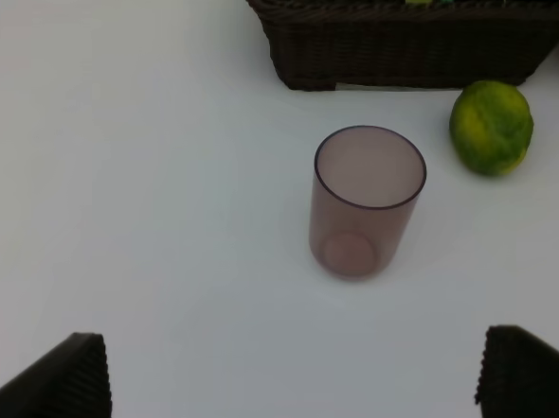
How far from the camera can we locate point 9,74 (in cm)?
53.5

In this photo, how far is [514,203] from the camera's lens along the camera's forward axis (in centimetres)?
45.3

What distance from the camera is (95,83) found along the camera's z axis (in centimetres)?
53.0

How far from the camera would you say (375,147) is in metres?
0.363

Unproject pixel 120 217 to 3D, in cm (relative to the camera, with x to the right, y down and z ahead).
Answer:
(-12.0, 0.6, 43.7)

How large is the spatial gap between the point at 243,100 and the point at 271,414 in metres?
0.283

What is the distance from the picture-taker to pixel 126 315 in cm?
38.6

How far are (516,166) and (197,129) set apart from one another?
10.59 inches

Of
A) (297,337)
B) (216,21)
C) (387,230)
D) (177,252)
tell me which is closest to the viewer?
(387,230)

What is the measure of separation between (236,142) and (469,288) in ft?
0.724

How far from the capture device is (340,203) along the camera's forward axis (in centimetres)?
32.6

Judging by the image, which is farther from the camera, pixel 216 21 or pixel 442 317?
pixel 216 21

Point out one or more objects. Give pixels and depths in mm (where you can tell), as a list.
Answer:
- dark basket [406, 49]: 481 mm
- cup [368, 200]
- green fruit [491, 129]: 430 mm

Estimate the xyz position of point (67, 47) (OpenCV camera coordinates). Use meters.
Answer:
(-0.205, -0.156, 0.561)

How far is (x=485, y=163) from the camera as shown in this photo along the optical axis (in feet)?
1.455

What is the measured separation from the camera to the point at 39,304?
1.278 feet

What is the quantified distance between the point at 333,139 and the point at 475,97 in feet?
0.508

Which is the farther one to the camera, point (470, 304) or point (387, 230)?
point (470, 304)
